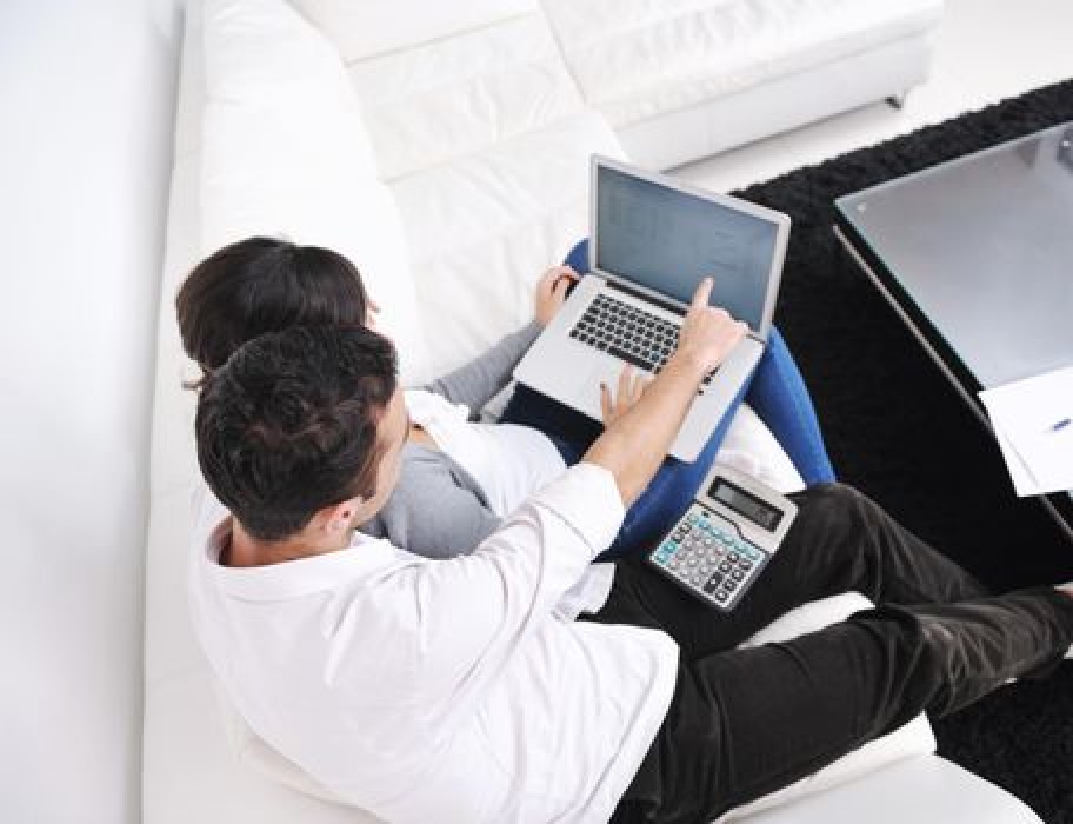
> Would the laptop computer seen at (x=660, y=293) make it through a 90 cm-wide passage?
Yep.
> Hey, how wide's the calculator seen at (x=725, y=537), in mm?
153
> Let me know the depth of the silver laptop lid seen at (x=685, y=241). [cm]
207.4
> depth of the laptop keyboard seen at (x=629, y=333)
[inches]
86.2
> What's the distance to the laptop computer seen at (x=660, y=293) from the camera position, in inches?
86.6
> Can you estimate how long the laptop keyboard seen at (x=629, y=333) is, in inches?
9.9
